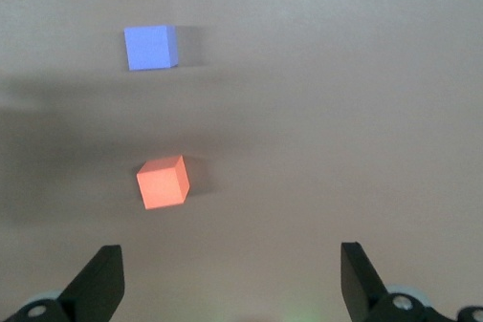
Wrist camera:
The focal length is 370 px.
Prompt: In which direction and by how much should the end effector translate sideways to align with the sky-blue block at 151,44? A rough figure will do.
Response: left by 13 cm

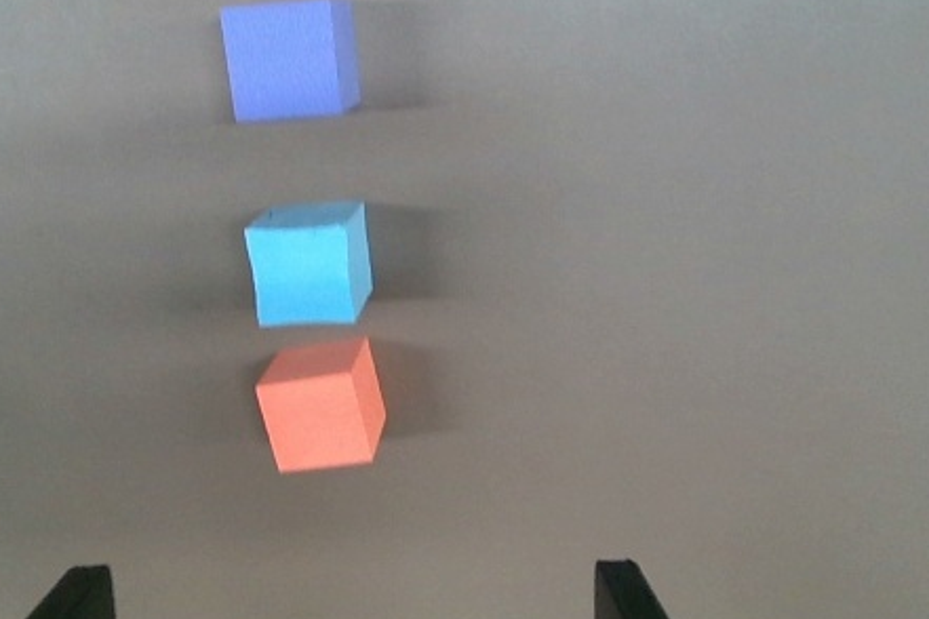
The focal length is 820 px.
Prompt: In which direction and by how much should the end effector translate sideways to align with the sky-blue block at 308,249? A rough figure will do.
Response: left by 4 cm

